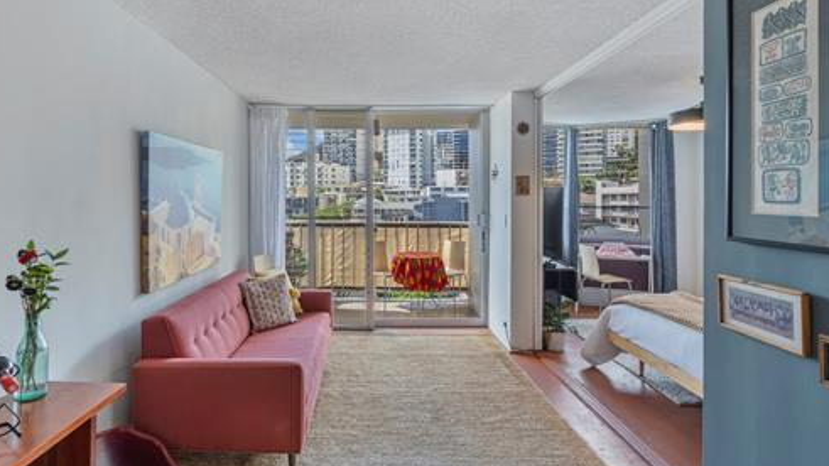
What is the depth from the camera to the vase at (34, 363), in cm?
152.0
